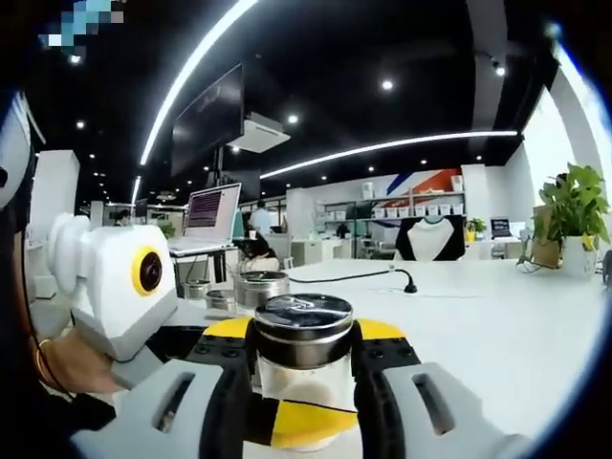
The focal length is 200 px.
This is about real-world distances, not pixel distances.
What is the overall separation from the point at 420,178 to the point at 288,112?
3730mm

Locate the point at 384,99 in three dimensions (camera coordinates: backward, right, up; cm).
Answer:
(-249.7, 126.9, 201.2)

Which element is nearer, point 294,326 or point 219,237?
point 294,326

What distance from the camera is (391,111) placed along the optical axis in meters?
2.77

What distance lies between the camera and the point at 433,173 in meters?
4.32

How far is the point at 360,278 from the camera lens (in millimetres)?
671

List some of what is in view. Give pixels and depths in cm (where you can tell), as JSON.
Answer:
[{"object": "black cable", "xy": [408, 278]}, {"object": "bottle", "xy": [302, 316], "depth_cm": 9.6}, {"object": "laptop", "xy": [211, 216], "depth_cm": 79.4}]

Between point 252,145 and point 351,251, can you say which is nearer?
point 252,145

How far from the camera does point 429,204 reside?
4236 mm

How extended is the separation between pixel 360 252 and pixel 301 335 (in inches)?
186.18

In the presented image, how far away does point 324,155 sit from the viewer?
4.56 m

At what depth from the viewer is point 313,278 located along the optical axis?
0.71 meters

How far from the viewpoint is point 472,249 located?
1951mm

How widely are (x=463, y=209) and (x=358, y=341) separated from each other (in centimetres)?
513.8

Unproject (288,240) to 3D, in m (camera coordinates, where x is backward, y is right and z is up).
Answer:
(-2.915, -0.216, -0.163)

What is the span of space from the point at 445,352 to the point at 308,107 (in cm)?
346.6

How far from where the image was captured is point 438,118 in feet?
8.61

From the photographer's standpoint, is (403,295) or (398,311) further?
(403,295)
